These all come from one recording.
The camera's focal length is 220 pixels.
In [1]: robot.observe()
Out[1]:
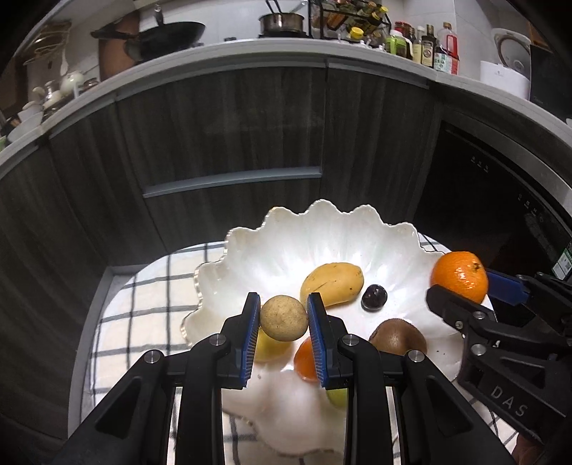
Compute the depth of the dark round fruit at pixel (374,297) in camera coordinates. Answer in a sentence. The depth at the dark round fruit at pixel (374,297) is 23 centimetres.
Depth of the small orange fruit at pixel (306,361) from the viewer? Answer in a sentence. The range from the camera to the small orange fruit at pixel (306,361) is 17 centimetres.
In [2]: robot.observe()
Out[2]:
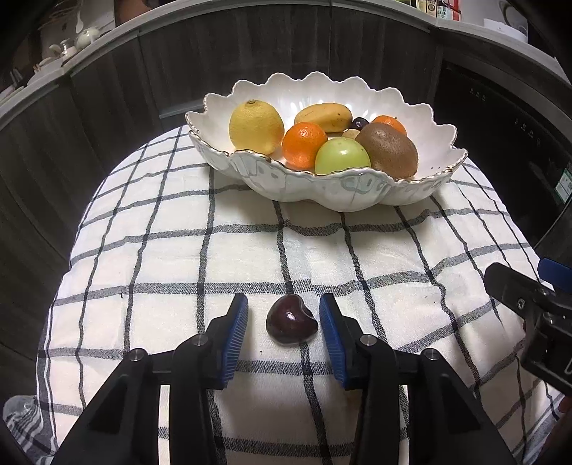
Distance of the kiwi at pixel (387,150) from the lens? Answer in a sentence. The kiwi at pixel (387,150) is at a depth of 16 centimetres.
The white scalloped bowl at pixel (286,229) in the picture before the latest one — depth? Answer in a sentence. The depth of the white scalloped bowl at pixel (286,229) in the picture before the latest one is 28 centimetres.
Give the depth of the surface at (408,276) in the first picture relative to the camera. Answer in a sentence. The z-distance from the camera to the surface at (408,276) in the first picture is 24 centimetres.
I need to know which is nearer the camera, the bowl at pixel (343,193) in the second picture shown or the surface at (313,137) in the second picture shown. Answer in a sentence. Of the two, the bowl at pixel (343,193) in the second picture shown and the surface at (313,137) in the second picture shown, the one nearest the camera is the bowl at pixel (343,193) in the second picture shown.
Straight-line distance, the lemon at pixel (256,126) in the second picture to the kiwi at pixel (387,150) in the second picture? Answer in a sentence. Measured point to point, the lemon at pixel (256,126) in the second picture and the kiwi at pixel (387,150) in the second picture are 12 centimetres apart.
